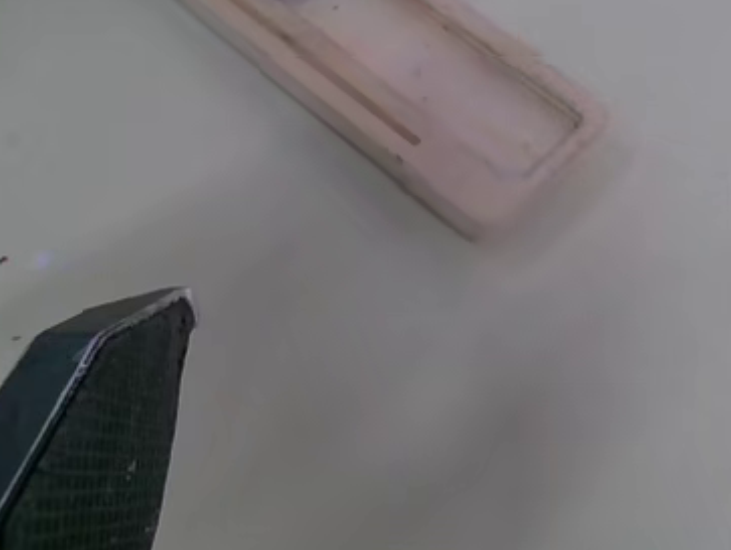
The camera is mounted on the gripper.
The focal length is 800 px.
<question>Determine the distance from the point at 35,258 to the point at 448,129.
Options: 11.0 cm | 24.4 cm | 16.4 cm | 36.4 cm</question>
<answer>11.0 cm</answer>
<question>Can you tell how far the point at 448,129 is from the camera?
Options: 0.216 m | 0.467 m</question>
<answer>0.216 m</answer>
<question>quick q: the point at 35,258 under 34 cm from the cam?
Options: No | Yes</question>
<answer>Yes</answer>
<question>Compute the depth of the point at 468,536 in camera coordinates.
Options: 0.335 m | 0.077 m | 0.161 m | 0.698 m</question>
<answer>0.161 m</answer>
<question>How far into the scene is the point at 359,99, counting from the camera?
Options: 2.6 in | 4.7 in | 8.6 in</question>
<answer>8.6 in</answer>
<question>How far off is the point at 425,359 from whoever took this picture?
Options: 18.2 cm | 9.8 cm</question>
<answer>18.2 cm</answer>
